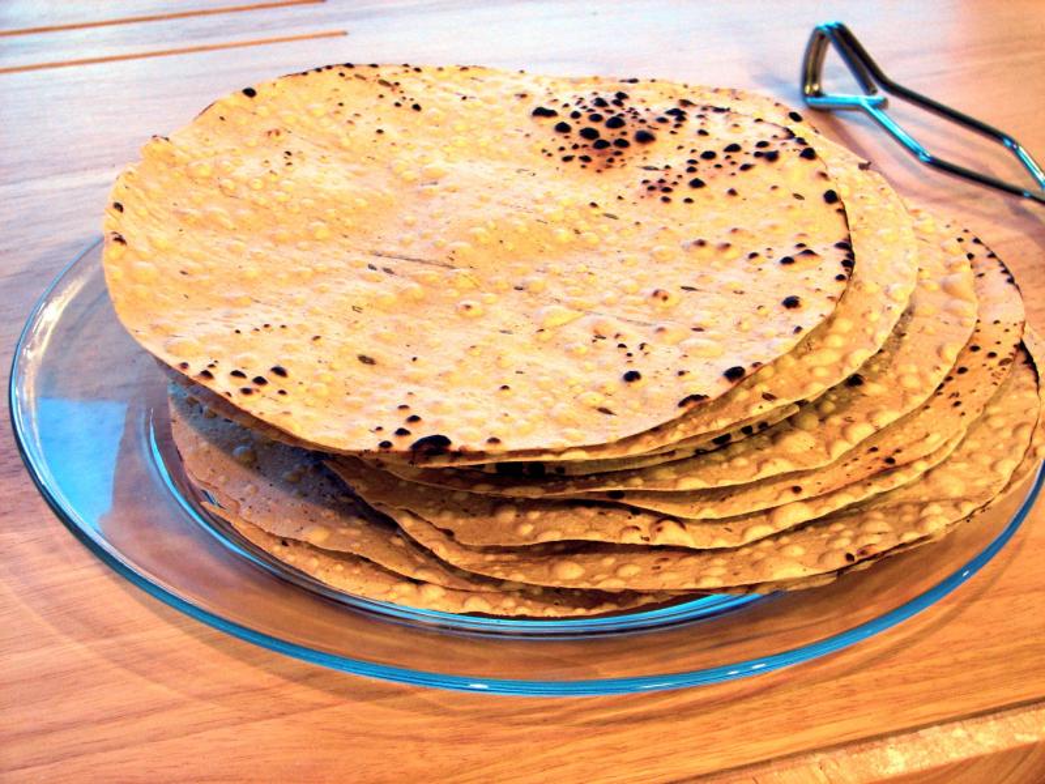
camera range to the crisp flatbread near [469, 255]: 17.4 inches
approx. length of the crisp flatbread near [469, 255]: 7.5 inches
